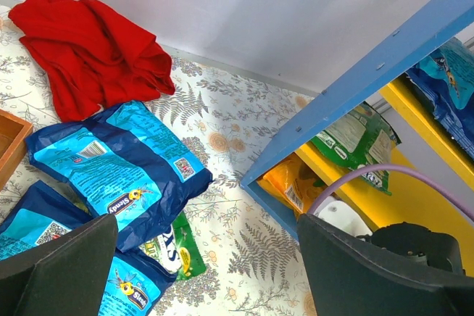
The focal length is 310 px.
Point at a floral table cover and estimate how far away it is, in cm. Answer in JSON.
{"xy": [244, 306], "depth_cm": 44.2}
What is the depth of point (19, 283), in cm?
7.3
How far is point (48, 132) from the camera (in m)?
0.383
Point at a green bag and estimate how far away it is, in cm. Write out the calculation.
Position in the image: (172, 249)
Endpoints: (164, 233), (198, 274)
Apparent span = sqrt((198 - 164)^2 + (274 - 233)^2) = 53 px
True span ≈ 6.9 cm
Depth = focal length * true span / apparent span = 310 * 6.9 / 53 = 40.4 cm
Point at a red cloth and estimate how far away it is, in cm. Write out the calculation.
Position in the image: (101, 57)
Endpoints: (38, 64), (149, 32)
Apparent span = sqrt((149 - 38)^2 + (64 - 32)^2) = 116 px
True span ≈ 16.0 cm
Depth = focal length * true span / apparent span = 310 * 16.0 / 116 = 42.8 cm
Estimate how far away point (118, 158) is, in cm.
39.6
